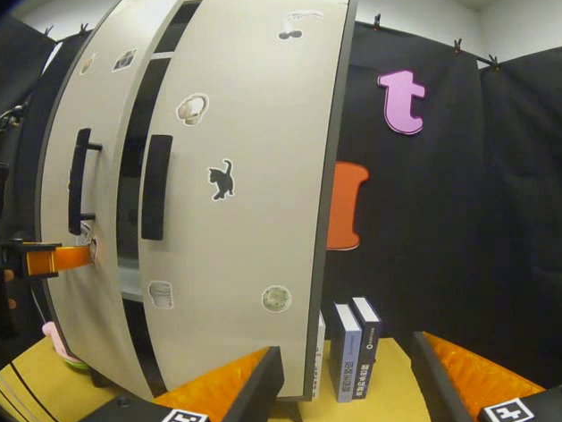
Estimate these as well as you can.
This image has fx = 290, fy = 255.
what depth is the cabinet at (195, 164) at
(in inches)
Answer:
The camera is 10.2 in from the cabinet at (195, 164).
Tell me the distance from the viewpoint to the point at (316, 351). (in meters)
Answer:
About 0.271 m from the camera.
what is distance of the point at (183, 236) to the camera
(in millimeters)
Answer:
Its depth is about 259 mm.
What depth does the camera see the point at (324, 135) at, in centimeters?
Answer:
Roughly 26.3 cm.
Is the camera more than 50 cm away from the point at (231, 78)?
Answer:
No.
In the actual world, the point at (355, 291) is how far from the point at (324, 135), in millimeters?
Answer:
Best guess: 680 mm.
